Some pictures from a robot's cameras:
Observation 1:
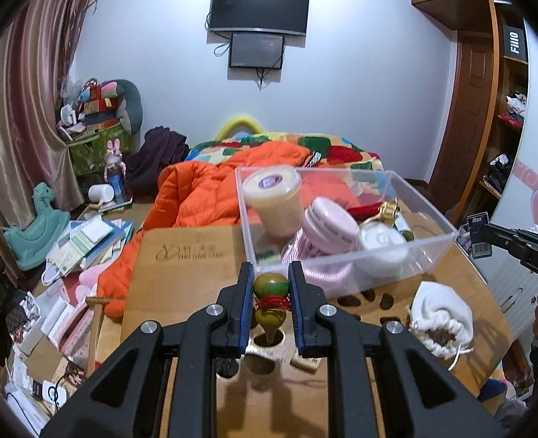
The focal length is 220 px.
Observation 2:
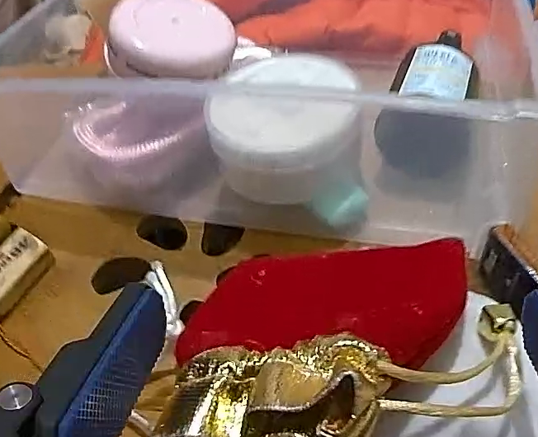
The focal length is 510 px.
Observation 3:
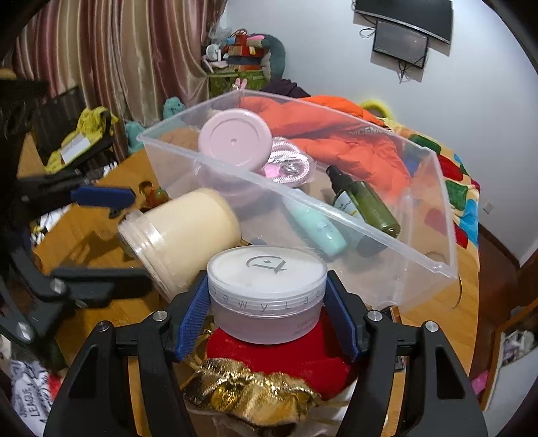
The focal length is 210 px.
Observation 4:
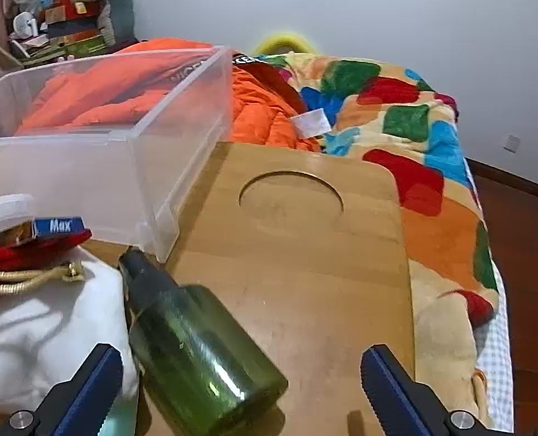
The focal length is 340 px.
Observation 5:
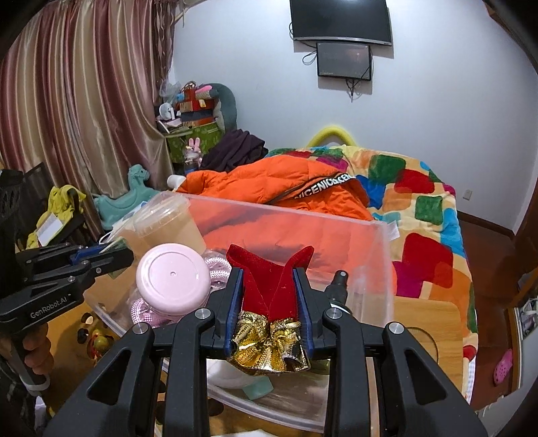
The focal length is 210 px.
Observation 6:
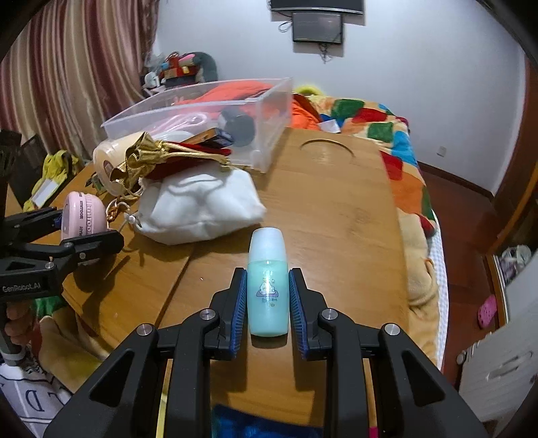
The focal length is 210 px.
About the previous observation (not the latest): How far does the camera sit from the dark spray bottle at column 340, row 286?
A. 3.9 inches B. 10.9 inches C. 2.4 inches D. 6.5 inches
D

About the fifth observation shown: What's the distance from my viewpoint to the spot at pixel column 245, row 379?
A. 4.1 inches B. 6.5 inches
A

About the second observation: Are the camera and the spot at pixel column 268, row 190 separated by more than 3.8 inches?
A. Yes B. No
A

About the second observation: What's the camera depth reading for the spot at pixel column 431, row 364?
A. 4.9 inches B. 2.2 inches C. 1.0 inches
A

